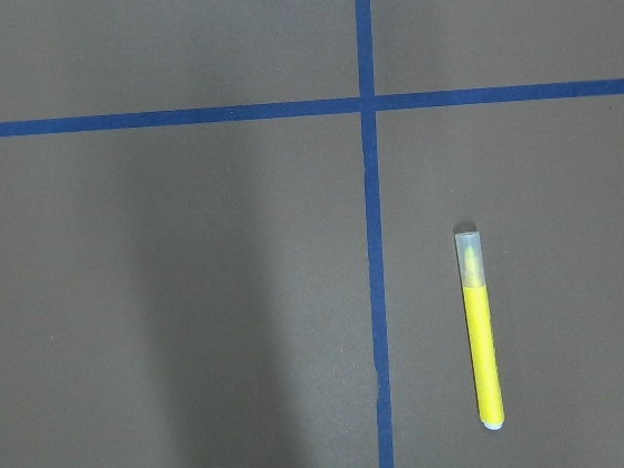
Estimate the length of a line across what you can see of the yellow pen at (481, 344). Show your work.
Actual size ≈ 13.6 cm
Edges: (466, 230), (493, 429)
Apparent size = √((493 - 466)² + (429 - 230)²) = 201 px
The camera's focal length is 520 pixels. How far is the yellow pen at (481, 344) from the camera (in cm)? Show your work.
Depth = focal length × actual size / apparent size = 520 × 13.6 / 201 = 35.2 cm
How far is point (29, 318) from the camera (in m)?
0.37
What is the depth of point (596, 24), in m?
0.34
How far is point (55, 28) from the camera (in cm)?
35.6
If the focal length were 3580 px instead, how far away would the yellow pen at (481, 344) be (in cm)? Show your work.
Depth = focal length × actual size / apparent size = 3580 × 13.6 / 201 = 242.2 cm
